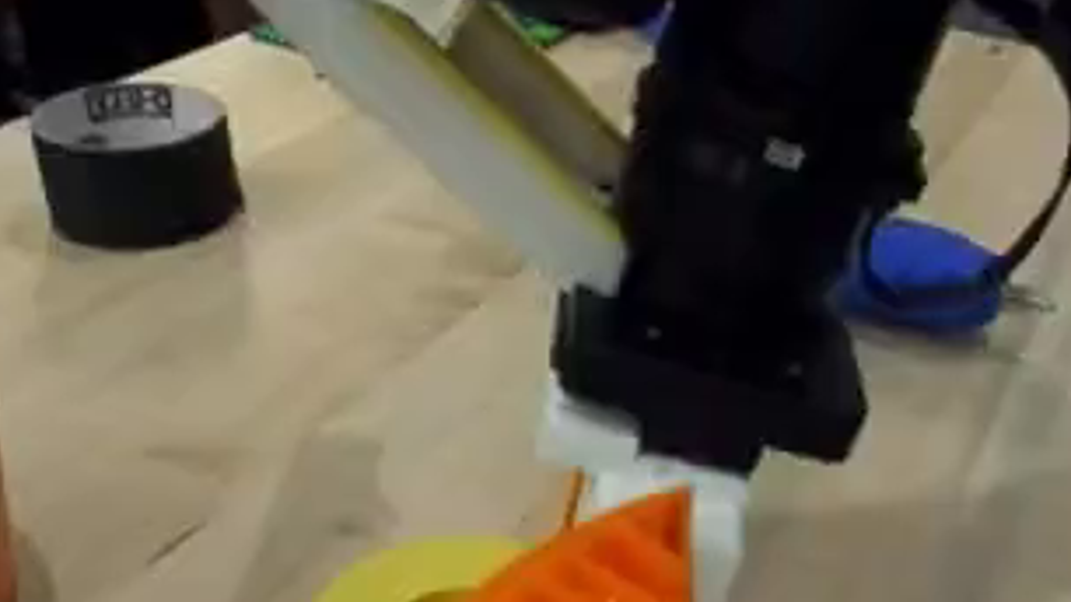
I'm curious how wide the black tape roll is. 8.1 centimeters
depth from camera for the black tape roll 57.4 centimeters
